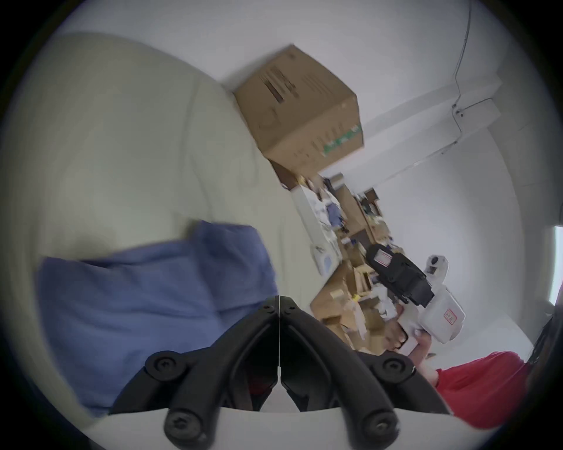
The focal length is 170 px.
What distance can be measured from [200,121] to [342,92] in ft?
1.84

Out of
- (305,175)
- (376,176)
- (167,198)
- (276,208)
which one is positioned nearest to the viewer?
(167,198)

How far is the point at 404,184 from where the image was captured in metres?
2.41

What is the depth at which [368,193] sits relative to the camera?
2729 mm

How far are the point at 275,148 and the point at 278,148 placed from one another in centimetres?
2.0

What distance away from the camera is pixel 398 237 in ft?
8.34

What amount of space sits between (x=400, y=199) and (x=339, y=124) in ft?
8.54

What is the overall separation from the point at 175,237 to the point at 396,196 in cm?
324.2

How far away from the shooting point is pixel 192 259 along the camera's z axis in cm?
23.0

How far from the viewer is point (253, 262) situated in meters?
0.30

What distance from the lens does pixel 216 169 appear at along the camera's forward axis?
1.268 ft

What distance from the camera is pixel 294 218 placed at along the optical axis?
26.41 inches

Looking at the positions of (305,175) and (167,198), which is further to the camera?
(305,175)

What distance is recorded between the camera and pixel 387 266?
20.0 centimetres

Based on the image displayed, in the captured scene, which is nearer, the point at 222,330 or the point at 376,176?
the point at 222,330

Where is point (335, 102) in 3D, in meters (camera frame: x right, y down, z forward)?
(0.217, -0.505, 0.537)

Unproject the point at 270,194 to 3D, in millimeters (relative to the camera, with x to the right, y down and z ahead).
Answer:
(-42, -112, 586)

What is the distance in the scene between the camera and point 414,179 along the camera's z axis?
2301 millimetres

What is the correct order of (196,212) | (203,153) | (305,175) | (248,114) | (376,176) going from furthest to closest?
(376,176) > (305,175) > (248,114) > (203,153) > (196,212)

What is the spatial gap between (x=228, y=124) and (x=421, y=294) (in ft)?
2.45

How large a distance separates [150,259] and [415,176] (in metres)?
3.47

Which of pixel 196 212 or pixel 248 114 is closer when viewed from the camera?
pixel 196 212

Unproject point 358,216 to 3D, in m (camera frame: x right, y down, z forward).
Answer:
(0.848, -0.098, 1.713)
